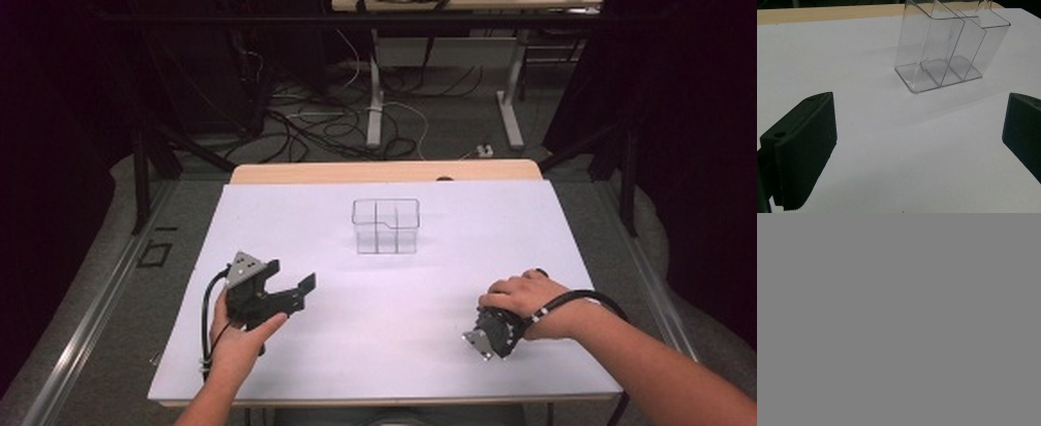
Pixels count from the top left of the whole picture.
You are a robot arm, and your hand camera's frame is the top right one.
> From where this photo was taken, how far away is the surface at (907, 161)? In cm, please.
21.9 centimetres.
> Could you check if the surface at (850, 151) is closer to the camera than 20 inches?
Yes.
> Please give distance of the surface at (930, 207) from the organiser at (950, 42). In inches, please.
6.8 inches.
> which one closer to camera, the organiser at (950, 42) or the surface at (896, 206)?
The surface at (896, 206).
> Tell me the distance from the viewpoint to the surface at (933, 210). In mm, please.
190 millimetres.
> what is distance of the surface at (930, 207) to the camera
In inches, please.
7.5 inches.
